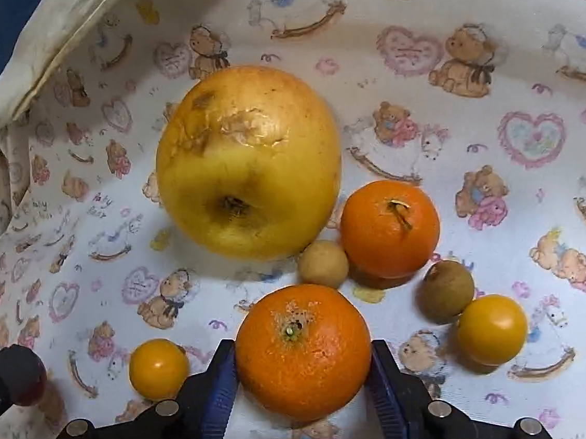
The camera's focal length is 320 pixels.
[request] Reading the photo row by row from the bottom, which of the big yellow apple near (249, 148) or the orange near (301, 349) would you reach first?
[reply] the orange
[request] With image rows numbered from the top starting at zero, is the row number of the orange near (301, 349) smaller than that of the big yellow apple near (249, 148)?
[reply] no
